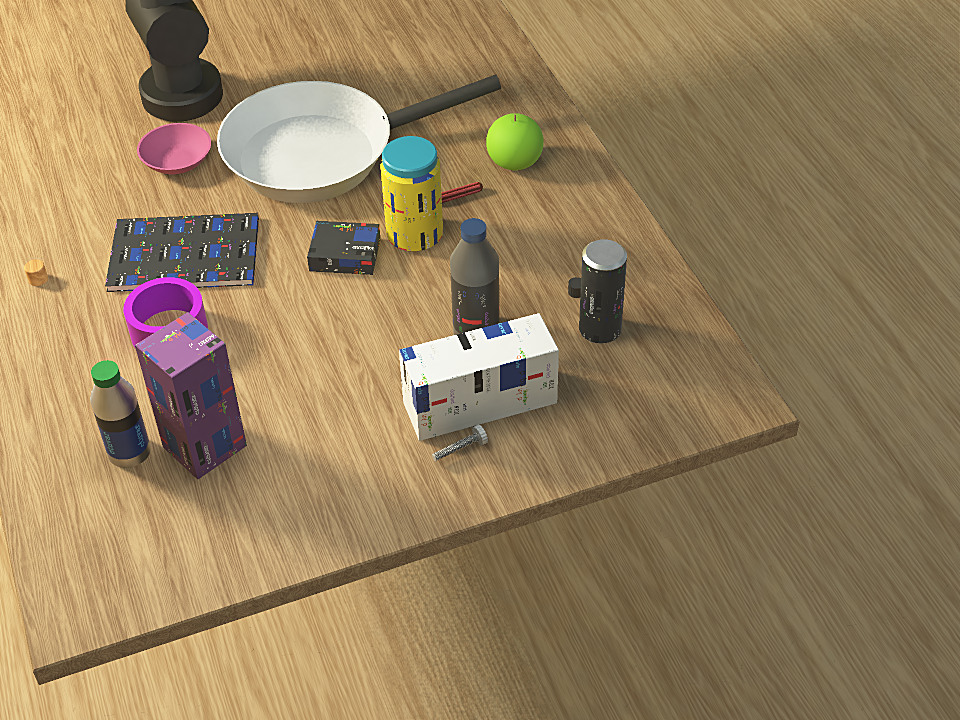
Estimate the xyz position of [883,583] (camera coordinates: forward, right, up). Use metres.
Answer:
(2.461, 0.675, -0.374)

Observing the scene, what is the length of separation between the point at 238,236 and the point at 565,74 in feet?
5.39

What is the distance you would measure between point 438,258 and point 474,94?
283 millimetres

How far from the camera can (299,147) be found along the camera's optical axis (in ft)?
6.86

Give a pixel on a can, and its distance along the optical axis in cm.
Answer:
(602, 291), 175.3 cm

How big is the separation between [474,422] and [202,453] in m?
0.32

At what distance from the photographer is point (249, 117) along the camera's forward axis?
6.904 ft

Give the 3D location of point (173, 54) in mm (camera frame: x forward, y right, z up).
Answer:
(2063, -430, 428)

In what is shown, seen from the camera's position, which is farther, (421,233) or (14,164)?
(14,164)

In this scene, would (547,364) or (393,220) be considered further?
(393,220)

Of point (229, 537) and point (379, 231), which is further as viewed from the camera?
point (379, 231)

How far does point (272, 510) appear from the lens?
1660 mm

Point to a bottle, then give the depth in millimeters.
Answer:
(474,280), 1743 millimeters

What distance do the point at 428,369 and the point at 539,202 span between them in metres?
0.43

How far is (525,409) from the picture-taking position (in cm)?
174.8

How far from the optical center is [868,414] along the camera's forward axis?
2712 mm

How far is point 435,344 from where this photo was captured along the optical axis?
1.70m

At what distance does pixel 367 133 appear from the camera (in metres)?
2.10

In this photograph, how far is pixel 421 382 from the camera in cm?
166.1
